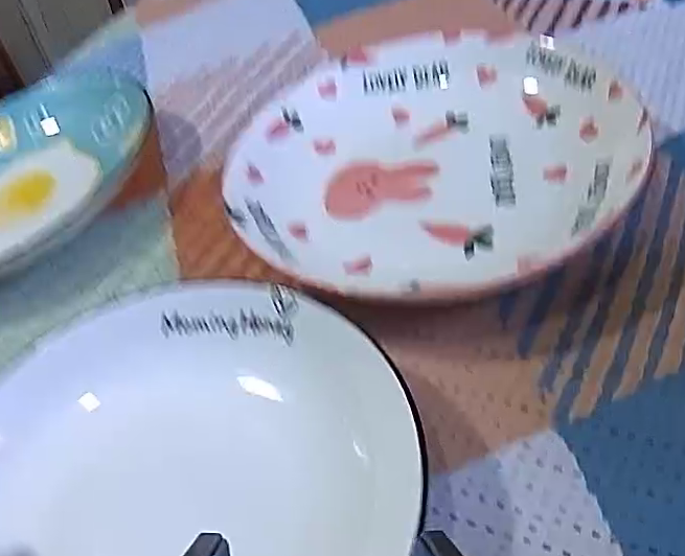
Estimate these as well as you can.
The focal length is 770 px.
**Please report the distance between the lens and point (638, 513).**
about 23.9 centimetres

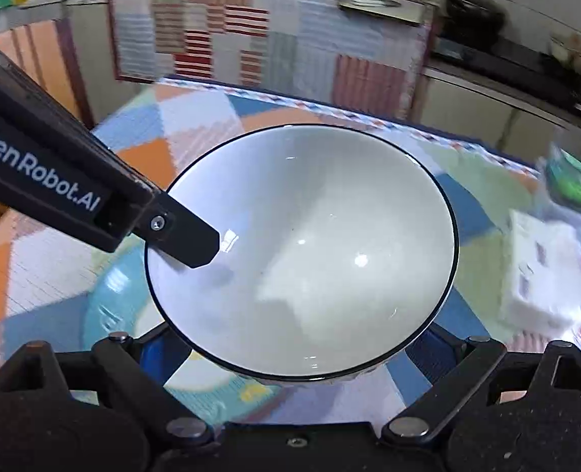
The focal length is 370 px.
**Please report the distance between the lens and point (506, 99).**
about 110.7 centimetres

